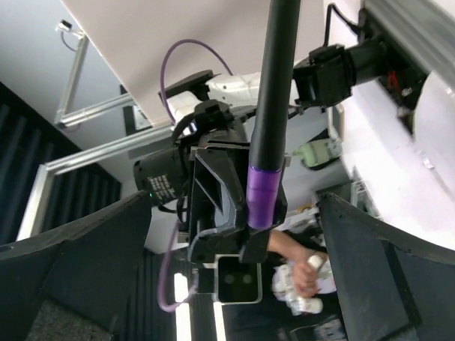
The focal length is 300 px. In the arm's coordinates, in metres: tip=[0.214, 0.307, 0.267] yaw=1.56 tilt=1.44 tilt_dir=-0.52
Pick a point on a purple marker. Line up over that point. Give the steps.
Purple marker: at (267, 145)
Spot straight below the gripper: (244, 194)
Gap right in the picture ~ -0.026 m, ignoring height (the point only appears right of the landing spot because of the viewpoint)
Gap up in the picture ~ 0.013 m
Picture right, in the arm's axes = (cos(yaw), sin(yaw)) = (cos(1.56), sin(1.56)) = (0.011, 1.000)
Picture up, in the arm's axes = (-sin(yaw), cos(yaw)) = (-1.000, 0.011)
Move = gap right * picture right + gap up * picture up = -0.026 * (0.011, 1.000) + 0.013 * (-1.000, 0.011) = (-0.013, -0.026) m
New position = tip + move = (0.214, 0.307) + (-0.013, -0.026) = (0.201, 0.281) m
Length of the move = sqrt((-0.013)**2 + (-0.026)**2) = 0.029 m
Lined up before moving (within 0.02 m)? 0.029 >= 0.02, so no
